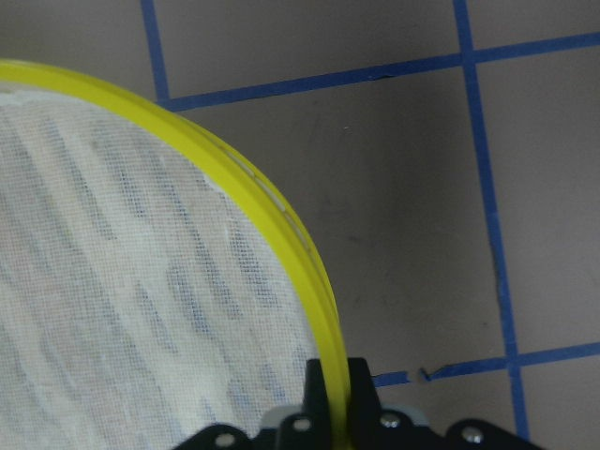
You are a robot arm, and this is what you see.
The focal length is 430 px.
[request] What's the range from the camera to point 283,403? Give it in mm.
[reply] approx. 159 mm
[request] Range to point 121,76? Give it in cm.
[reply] approx. 33.6 cm
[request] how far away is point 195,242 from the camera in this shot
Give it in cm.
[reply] approx. 15.7 cm
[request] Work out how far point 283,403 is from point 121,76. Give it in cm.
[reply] approx. 28.7 cm
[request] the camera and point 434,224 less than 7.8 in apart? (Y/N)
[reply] N
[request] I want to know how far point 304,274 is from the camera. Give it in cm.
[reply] approx. 12.1 cm
